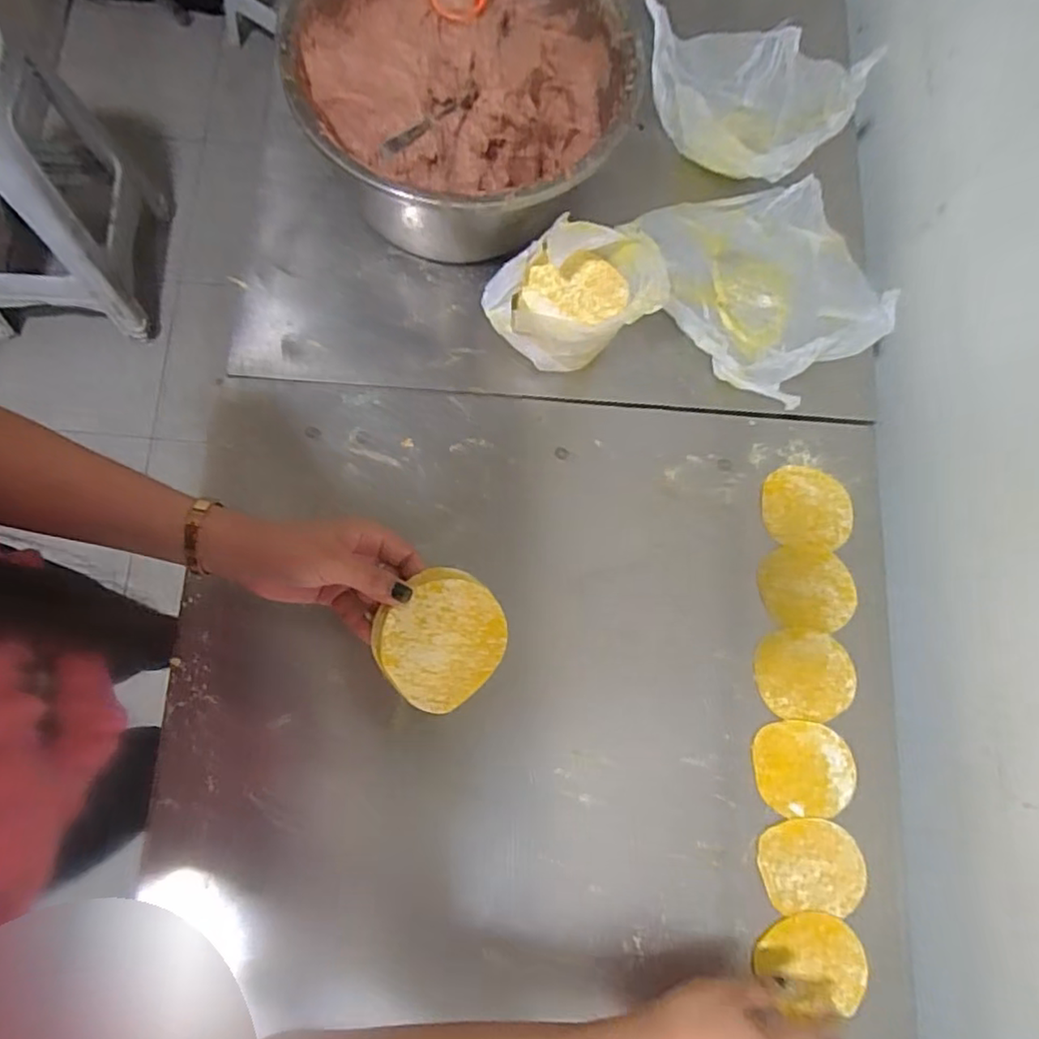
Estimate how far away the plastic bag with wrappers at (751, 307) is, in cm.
59.0
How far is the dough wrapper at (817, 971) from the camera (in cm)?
48.2
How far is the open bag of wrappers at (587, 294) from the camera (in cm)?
55.3
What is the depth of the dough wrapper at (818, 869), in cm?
50.0
